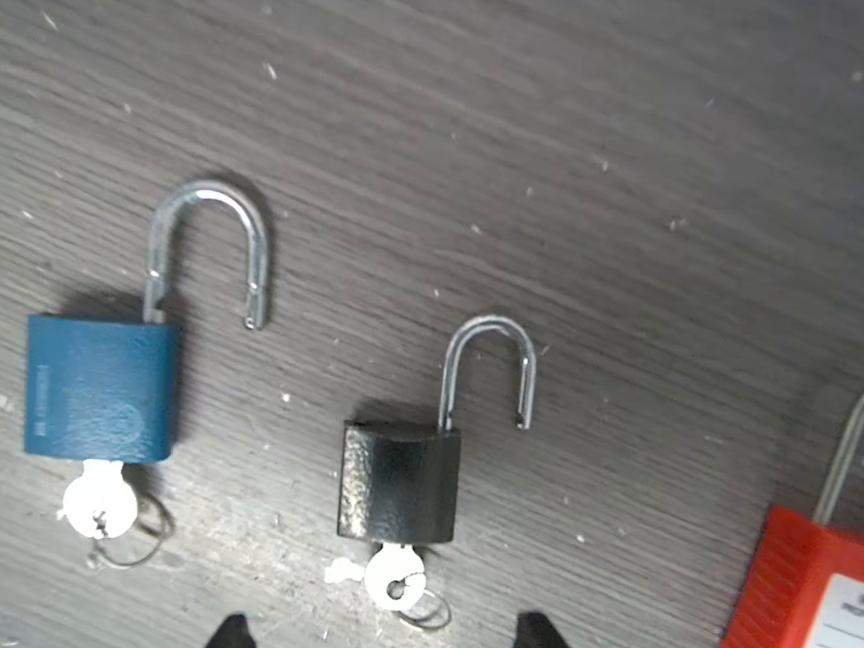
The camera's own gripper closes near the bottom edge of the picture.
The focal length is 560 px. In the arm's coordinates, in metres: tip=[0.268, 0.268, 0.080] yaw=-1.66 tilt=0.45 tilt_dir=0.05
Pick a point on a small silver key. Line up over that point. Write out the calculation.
Small silver key: pixel (396, 586)
Spot straight below the gripper: (396, 526)
Offset right in the image: about 0.000 m
Offset up in the image: about -0.019 m
Image right, in the arm's axes = (cos(yaw), sin(yaw)) = (cos(-1.66), sin(-1.66)) = (-0.089, -0.996)
Image up, in the arm's axes = (-sin(yaw), cos(yaw)) = (0.996, -0.089)
Move = offset right * image right + offset up * image up = 0.000 * (-0.089, -0.996) + (-0.019) * (0.996, -0.089) = (-0.019, 0.002) m
New position = tip + move = (0.268, 0.268) + (-0.019, 0.002) = (0.249, 0.270) m
Length of the move = sqrt((-0.019)^2 + 0.002^2) = 0.019 m
Lined up to begin with (within 0.02 m)? 0.019 < 0.02, so yes
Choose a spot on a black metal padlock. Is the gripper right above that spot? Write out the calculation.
Black metal padlock: pixel (400, 485)
Spot straight below the gripper: (396, 526)
Offset right in the image: about 0.001 m
Offset up in the image: about 0.010 m
Image right, in the arm's axes = (cos(yaw), sin(yaw)) = (cos(-1.66), sin(-1.66)) = (-0.089, -0.996)
Image up, in the arm's axes = (-sin(yaw), cos(yaw)) = (0.996, -0.089)
Move = offset right * image right + offset up * image up = 0.001 * (-0.089, -0.996) + 0.010 * (0.996, -0.089) = (0.010, -0.002) m
New position = tip + move = (0.268, 0.268) + (0.010, -0.002) = (0.278, 0.266) m
Length of the move = sqrt(0.010^2 + (-0.002)^2) = 0.010 m
Lined up (within 0.02 m)? 0.010 < 0.02, so yes
